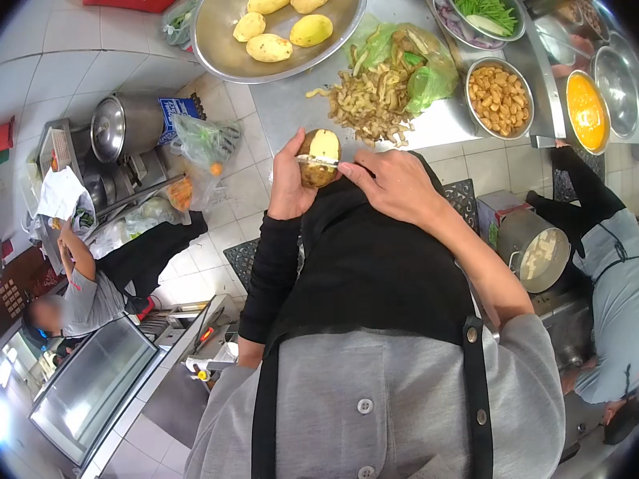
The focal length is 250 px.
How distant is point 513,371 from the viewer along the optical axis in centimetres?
16.5

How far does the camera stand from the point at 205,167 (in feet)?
4.387

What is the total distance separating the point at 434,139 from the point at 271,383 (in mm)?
529

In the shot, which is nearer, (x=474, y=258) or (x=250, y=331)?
(x=474, y=258)

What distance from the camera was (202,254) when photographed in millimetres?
1888

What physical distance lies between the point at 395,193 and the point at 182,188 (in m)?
1.657

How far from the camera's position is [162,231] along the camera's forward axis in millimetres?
1207

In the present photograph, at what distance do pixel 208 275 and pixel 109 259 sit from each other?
114.1cm

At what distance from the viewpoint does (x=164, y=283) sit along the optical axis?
2152 mm

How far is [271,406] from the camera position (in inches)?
7.00

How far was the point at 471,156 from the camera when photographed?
46.36 inches

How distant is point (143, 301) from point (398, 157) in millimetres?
1336

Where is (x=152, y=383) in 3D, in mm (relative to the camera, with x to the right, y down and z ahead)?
(-1037, 896, 1067)

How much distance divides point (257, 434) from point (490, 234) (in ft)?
4.697

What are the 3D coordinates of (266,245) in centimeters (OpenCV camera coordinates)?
(-8.2, 0.9, 37.4)

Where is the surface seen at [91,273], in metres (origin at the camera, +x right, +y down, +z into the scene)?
(-0.889, 0.124, 0.637)

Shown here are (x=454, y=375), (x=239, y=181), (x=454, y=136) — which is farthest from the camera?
(x=239, y=181)

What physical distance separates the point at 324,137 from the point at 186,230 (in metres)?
1.483

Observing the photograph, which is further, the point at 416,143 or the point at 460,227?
the point at 416,143

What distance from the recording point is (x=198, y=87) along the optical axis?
49.89 inches

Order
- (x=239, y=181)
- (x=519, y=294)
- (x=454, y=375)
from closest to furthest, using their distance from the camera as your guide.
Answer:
1. (x=454, y=375)
2. (x=519, y=294)
3. (x=239, y=181)

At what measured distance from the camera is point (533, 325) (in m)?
0.225

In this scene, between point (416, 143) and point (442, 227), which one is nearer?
point (442, 227)
